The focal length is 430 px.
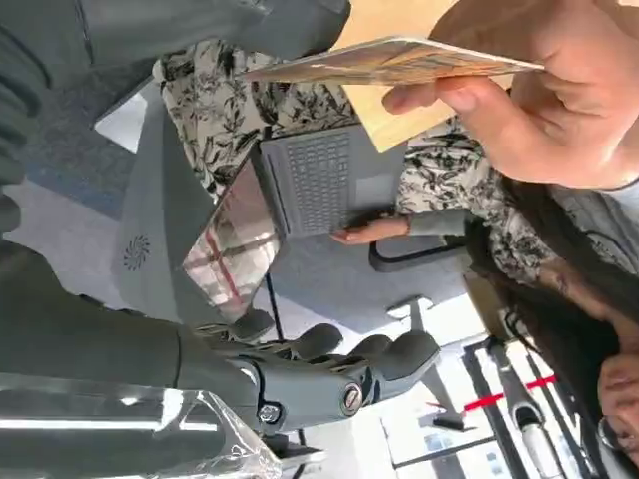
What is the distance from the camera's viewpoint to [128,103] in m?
1.229

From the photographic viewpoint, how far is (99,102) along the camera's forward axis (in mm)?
1218

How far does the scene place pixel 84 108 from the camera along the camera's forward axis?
122.4 cm

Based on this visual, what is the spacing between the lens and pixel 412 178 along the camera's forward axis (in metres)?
0.772

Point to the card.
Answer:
[392, 62]

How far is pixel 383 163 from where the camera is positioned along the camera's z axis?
2.353 ft

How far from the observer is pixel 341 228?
2.850 feet

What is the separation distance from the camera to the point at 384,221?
843mm
